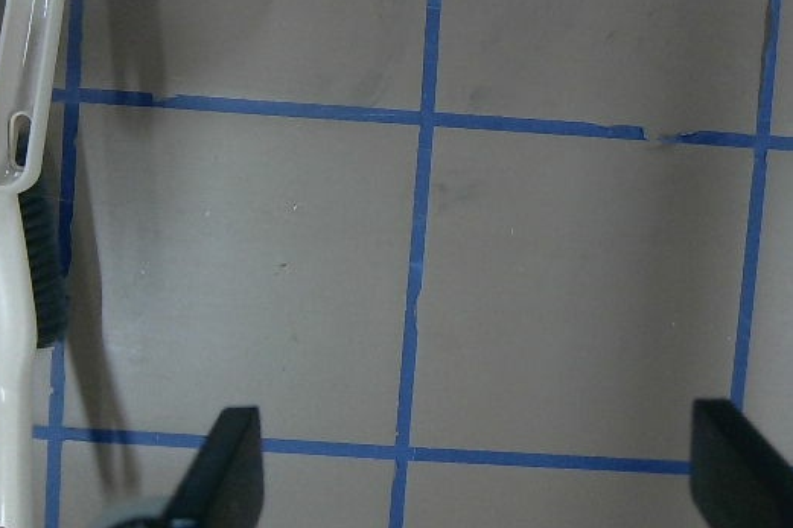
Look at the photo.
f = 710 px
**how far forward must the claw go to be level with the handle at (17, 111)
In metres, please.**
It's 0.253 metres.

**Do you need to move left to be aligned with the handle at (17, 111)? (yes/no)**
yes

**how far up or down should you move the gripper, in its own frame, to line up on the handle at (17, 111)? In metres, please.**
Move 0.063 metres up.

